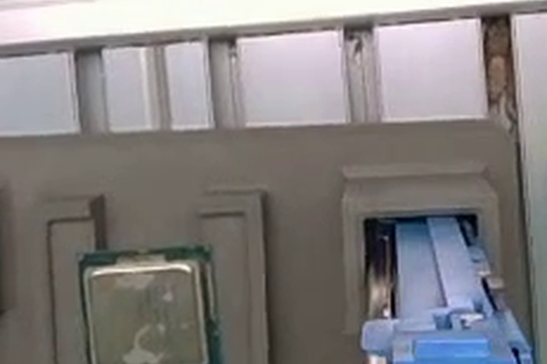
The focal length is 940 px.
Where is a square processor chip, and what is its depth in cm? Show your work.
Pixel: (150, 308)
Edge pixels: (86, 320), (211, 311)
Apparent span = √((211 - 86)² + (320 - 311)²) = 125 px
Actual span ≈ 3.5 cm
Distance = focal length × actual span / apparent span = 940 × 3.5 / 125 = 26.3 cm
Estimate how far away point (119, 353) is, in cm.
25.9
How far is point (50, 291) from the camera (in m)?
0.26
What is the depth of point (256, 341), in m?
0.26
